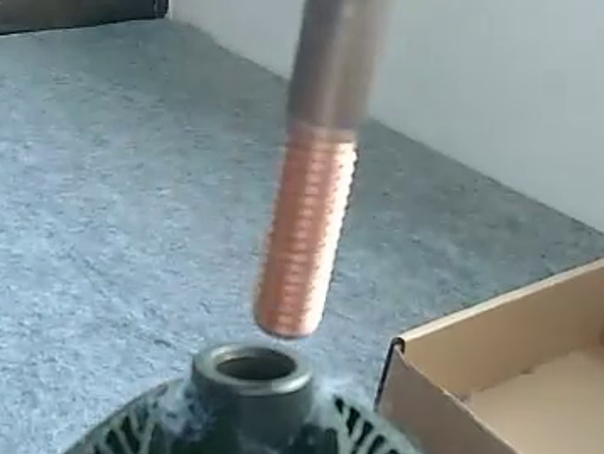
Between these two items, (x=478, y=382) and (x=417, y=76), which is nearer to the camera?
(x=478, y=382)

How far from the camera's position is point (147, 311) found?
357 mm

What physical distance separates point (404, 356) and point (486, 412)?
0.07m

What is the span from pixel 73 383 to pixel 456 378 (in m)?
0.16

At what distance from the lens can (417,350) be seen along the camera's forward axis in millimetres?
285

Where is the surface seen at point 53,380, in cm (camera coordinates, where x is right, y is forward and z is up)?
(-10.2, 30.8, -6.3)

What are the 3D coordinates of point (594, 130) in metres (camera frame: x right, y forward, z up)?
(0.182, 0.480, 0.060)

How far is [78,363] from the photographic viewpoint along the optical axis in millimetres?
319

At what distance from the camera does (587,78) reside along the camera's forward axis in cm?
47.4

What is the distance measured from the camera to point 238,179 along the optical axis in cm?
49.2

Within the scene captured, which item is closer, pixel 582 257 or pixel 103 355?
pixel 103 355

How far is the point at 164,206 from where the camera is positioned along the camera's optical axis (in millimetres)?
448

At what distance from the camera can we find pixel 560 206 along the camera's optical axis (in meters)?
0.51

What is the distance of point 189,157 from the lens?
0.51m

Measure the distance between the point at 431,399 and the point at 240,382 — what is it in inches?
6.76

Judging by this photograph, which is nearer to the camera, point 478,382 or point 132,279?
point 478,382

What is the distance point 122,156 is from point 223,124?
3.82 inches

